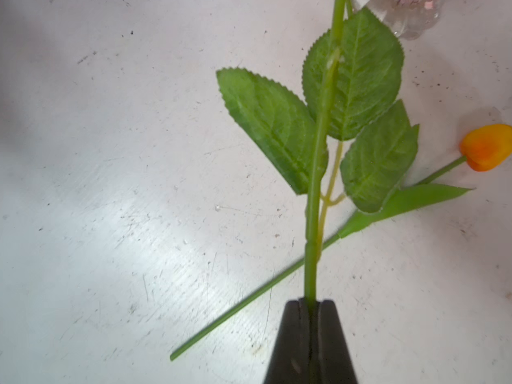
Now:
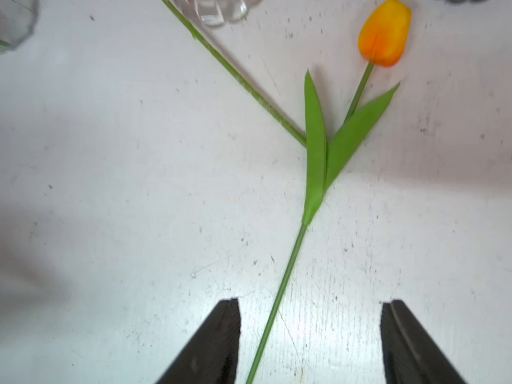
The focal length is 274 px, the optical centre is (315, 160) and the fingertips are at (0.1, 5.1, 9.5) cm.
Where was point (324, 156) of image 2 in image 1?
[389, 197]
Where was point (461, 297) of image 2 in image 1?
[413, 370]
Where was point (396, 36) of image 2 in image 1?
[497, 156]
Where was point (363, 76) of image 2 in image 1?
[452, 162]
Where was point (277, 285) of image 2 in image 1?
[283, 266]
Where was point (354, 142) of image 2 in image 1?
[414, 204]
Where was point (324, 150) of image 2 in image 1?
[393, 192]
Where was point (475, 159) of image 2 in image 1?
[482, 279]
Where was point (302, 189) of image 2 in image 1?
[350, 208]
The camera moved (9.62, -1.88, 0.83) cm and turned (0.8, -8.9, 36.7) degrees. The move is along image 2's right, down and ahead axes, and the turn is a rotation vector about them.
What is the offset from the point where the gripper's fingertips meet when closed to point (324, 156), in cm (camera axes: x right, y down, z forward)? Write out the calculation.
Match in image 1: (389, 197)
Lens distortion: small
Corrected for the turn = (389, 197) rotated by (-0.8, 8.9, -36.7) degrees = (444, 134)
Shift in x = 444 − 324 = 120 px
Pixels from centre = 444 − 315 = 129 px
Depth = (focal length × move right − pixels from centre × move ahead) / shift = (274 × 9.62 − 129 × 0.83) / 120 = (2635.88 − 107.07) / 120 = 2528.81 / 120 = 21.1 cm
Right of the camera = (x − centre x) × depth / focal length = (324 − 315) × 21.1 / 274 = 0.7 cm
Down from the camera = (y − centre y) × depth / focal length = (156 − 160) × 21.1 / 274 = -0.3 cm
From the fingertips = (right, down, depth) − fingertips = (0.7, -0.3, 21.1) − (0.1, 5.1, 9.5) = (0.6, -5.4, 11.6) cm
If I closed now, would that point be between the fingertips? no
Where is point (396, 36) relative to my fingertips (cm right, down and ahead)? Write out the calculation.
Match in image 1: (497, 156)
Lens distortion: small
Corrected for the turn = (497, 156) rotated by (-0.8, 8.9, -36.7) degrees = (518, 25)
Shift in x = 518 − 396 = 122 px
Pixels from centre = 518 − 315 = 203 px
Depth = (focal length × move right − pixels from centre × move ahead) / shift = (274 × 9.62 − 203 × 0.83) / 122 = (2635.88 − 168.49) / 122 = 2467.39 / 122 = 20.2 cm
Right of the camera ≈ 6.0 cm
Down from the camera ≈ -8.5 cm
From the fingertips = (right, down, depth) − fingertips = (6.0, -8.5, 20.2) − (0.1, 5.1, 9.5) = (5.9, -13.6, 10.7) cm
If I closed now, would that point be between the fingertips? no
